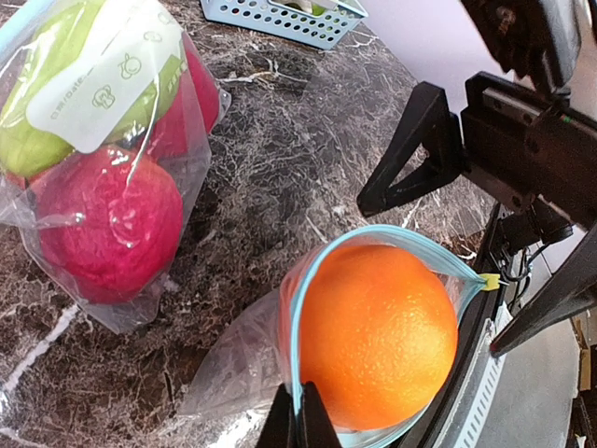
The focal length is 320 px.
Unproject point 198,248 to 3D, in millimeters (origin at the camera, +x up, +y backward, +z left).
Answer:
(-15, -201, 60)

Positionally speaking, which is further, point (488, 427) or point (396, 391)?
point (488, 427)

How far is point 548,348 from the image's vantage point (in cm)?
43.2

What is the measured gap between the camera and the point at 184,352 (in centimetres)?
16.8

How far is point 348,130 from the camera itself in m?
0.348

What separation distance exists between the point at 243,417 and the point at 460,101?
700mm

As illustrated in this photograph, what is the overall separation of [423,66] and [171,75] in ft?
2.249

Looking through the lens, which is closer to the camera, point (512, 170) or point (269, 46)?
point (512, 170)

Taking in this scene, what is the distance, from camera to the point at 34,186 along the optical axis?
0.088 metres

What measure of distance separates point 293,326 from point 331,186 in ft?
0.699

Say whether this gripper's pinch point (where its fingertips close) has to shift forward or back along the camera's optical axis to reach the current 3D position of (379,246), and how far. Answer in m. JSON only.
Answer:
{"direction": "forward", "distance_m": 0.026}

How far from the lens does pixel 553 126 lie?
10.0 centimetres

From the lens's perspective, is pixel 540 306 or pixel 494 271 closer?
pixel 540 306

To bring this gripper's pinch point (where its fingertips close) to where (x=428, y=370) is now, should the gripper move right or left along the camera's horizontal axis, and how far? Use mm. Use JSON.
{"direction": "right", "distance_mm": 44}

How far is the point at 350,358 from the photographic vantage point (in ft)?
0.302

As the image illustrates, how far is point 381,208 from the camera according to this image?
0.171 meters

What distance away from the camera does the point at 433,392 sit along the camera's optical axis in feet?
0.315

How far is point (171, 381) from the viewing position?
0.157 meters

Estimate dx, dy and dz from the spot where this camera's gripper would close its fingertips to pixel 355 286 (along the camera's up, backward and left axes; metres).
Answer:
(0.034, -0.009, -0.019)

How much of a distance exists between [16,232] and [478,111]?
0.901 ft

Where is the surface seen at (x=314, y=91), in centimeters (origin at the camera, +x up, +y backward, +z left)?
(15.6, -34.9, -2.8)

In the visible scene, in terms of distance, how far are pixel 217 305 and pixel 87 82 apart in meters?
0.147

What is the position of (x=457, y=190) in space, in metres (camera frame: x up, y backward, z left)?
(0.053, -0.442, -0.255)

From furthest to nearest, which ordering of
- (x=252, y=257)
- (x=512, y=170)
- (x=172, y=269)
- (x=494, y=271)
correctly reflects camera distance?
(x=494, y=271) → (x=252, y=257) → (x=172, y=269) → (x=512, y=170)

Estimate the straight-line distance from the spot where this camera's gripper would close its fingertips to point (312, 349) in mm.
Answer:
16

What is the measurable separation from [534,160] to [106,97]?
7.04 inches

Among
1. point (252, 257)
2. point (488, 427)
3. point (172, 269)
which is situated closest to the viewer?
point (172, 269)
